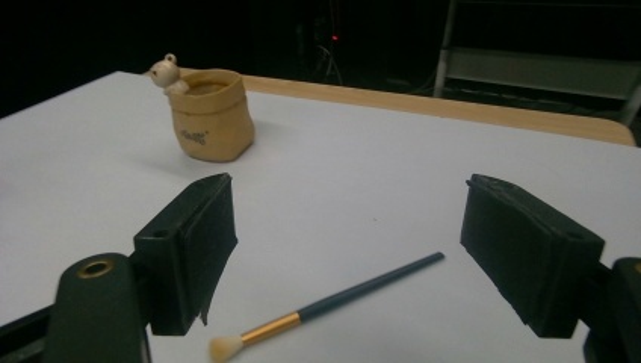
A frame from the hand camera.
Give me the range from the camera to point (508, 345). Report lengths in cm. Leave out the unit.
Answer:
17.9
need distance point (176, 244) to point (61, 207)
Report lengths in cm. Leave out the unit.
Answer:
32.8
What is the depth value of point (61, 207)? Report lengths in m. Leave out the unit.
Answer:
0.311
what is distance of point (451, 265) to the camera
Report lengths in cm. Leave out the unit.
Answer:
22.4
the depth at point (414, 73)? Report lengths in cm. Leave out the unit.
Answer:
175.8
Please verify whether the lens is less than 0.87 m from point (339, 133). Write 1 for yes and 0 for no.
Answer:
1
